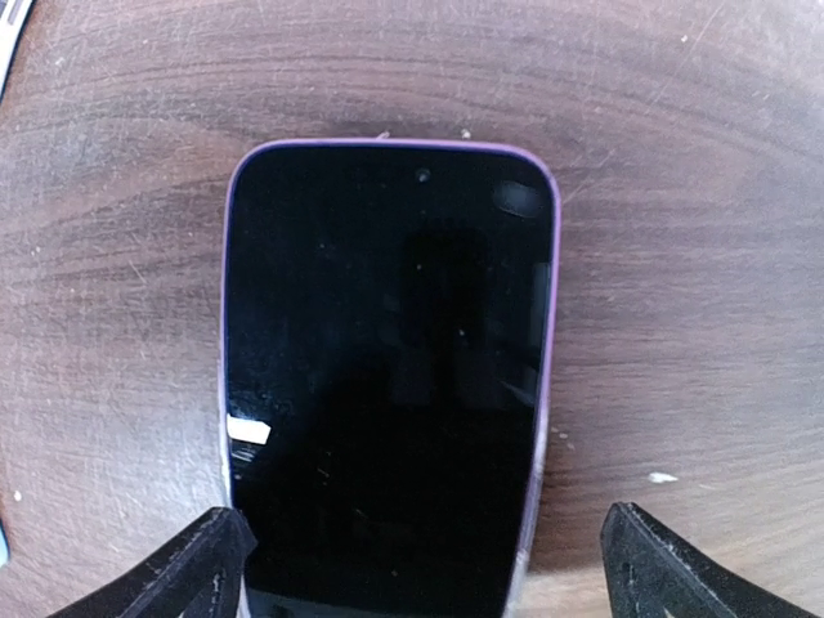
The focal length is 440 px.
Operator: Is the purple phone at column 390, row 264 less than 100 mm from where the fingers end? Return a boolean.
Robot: True
